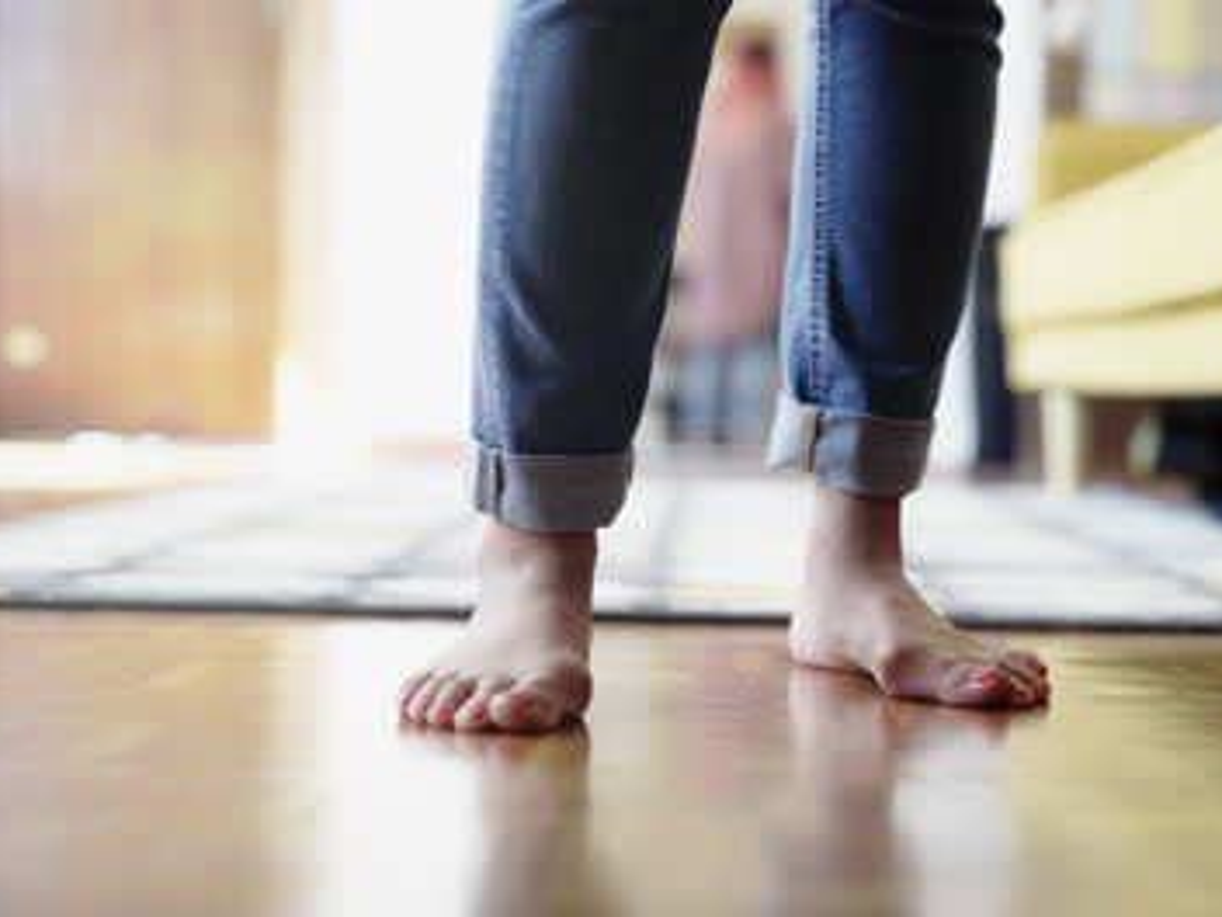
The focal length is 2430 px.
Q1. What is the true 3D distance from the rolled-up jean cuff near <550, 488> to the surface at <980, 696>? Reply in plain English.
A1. Around 0.35 meters, point to point.

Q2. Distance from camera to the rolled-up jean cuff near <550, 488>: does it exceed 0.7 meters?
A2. Yes

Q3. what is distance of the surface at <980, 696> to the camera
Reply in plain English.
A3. 1.79 meters, roughly.

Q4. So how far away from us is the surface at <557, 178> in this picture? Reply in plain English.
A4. The depth is 1.71 meters.

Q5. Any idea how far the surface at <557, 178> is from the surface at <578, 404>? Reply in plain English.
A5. Close to 0.16 meters.

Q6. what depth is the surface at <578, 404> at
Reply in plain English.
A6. The depth is 1.74 meters.

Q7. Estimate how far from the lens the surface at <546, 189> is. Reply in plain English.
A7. About 1.71 meters from the camera.

